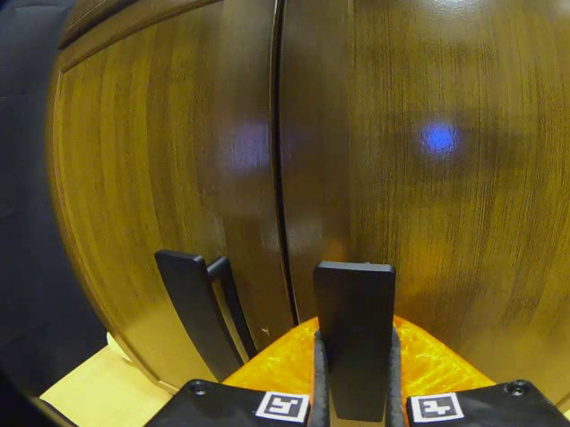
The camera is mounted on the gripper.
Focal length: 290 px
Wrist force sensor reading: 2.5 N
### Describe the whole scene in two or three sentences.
A gripper with orange parts and black-and-white square tags is held up in front of a brown wooden cabinet. The cabinet has two doors that meet at a dark vertical gap, with black handles near it. A dark surface is on the left, and a pale yellowish floor shows at the lower left.

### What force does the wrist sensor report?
2.5 N

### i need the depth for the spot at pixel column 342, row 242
12.5 centimetres

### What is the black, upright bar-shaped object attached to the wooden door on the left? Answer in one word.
Handle

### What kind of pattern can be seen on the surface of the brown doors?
The doors have a wood grain pattern of fine vertical streaks.

